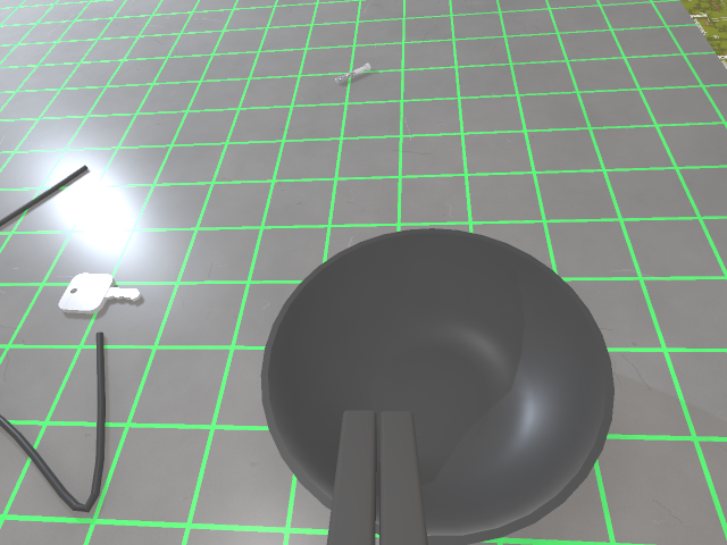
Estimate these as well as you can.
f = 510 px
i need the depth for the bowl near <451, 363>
Approximately 0.254m.
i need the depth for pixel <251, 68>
Approximately 0.452m.
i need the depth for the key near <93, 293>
Approximately 0.305m.
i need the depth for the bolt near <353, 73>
Approximately 0.424m.
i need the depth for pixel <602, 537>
Approximately 0.205m.
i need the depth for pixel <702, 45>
Approximately 0.407m.
